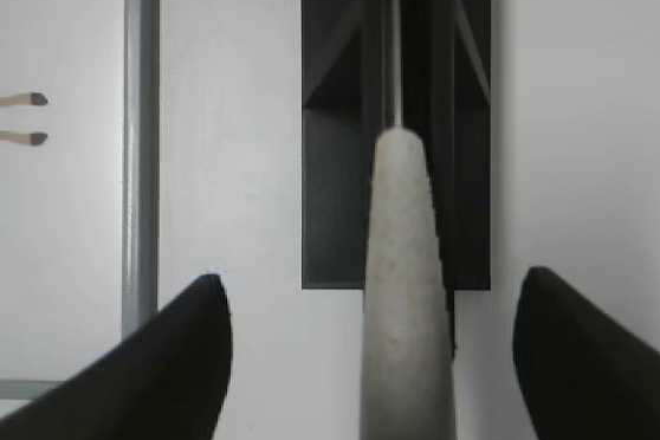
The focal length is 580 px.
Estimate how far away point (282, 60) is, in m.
0.24
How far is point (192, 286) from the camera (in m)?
0.11
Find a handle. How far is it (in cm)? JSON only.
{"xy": [408, 349], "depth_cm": 10.1}
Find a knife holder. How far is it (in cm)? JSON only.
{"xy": [337, 196], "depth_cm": 23.6}
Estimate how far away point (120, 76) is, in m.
0.23
